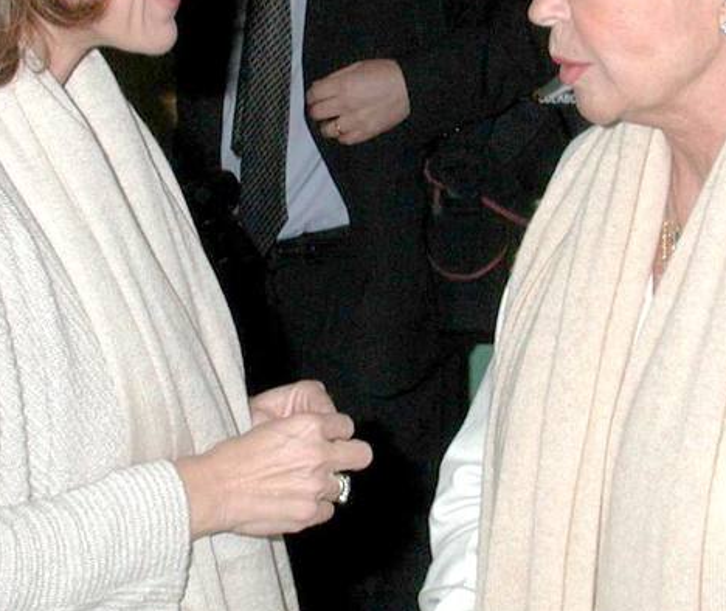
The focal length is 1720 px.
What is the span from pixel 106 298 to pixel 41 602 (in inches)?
10.4

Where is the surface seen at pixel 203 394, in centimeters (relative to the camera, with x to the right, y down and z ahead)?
(-14, 8, 153)

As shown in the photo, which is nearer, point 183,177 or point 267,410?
point 267,410

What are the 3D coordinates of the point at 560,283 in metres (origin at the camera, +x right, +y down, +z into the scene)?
(0.19, -0.02, 1.66)

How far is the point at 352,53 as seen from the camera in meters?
2.73

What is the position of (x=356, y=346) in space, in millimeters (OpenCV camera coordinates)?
(-11, 65, 2730)

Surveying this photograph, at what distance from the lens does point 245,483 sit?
4.67 feet

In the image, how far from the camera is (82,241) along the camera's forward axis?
1.45m

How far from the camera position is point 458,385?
2926 mm

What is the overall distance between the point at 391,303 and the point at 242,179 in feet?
1.02

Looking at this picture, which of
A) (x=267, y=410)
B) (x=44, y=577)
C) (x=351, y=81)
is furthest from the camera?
(x=351, y=81)

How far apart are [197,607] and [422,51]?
4.55 ft

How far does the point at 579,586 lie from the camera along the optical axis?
1537 millimetres

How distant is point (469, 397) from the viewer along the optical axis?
311 cm

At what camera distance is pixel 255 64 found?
275cm

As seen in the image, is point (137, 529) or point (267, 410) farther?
point (267, 410)

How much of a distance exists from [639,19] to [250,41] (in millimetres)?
1374

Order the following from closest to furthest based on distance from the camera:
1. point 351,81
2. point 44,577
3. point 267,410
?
point 44,577
point 267,410
point 351,81

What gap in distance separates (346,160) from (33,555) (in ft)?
4.73

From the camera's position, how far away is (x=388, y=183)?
2.69 m

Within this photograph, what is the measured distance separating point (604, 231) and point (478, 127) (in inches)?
44.6

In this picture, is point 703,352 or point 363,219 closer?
point 703,352

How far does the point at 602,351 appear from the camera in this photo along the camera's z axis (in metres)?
1.56
